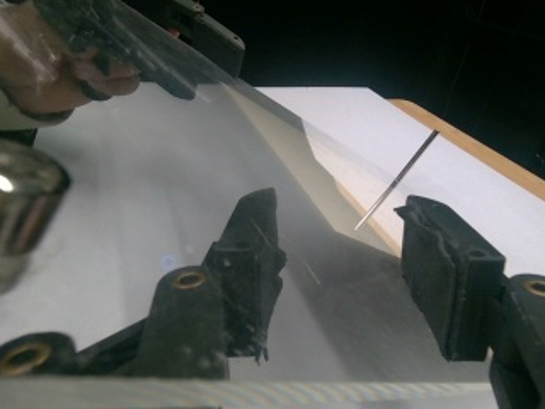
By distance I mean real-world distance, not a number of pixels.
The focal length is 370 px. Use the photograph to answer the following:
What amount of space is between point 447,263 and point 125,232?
0.831 ft

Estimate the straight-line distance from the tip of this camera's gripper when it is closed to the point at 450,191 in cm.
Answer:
32.5

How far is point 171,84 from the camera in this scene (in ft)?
0.693

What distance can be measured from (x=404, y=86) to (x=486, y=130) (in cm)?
44.5

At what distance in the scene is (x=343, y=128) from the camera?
0.494m

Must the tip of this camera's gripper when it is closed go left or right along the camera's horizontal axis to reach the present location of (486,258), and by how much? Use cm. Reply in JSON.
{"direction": "right", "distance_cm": 2.3}

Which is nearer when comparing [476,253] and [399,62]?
[476,253]

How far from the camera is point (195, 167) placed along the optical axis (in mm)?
369

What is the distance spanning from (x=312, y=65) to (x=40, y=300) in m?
1.076

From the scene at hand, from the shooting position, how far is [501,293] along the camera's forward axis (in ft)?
0.222

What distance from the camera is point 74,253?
0.262 meters

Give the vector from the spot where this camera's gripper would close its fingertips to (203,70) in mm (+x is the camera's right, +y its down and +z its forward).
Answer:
(-57, -82, 100)

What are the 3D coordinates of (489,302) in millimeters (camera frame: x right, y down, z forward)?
(42, 19, 69)

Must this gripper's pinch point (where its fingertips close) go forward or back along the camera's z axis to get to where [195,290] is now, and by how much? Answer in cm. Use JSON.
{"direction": "back", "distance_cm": 4.3}

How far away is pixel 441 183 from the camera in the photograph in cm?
39.9

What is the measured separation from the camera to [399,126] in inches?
20.61

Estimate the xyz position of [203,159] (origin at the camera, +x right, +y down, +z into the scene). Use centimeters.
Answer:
(-6.9, -4.6, 38.4)

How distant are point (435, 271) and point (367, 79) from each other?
1283 mm

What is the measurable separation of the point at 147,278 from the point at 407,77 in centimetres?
130.3

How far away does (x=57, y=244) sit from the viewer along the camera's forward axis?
26.6cm

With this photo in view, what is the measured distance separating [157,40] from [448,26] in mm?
1333

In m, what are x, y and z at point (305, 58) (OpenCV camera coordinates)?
(0.104, -0.447, 1.130)

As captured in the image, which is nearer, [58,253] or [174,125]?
[58,253]

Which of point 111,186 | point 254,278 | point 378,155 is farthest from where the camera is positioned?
point 378,155

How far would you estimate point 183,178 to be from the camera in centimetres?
35.1

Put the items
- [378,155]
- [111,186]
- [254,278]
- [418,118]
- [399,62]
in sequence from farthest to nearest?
[399,62], [418,118], [378,155], [111,186], [254,278]

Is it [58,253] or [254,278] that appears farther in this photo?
[58,253]
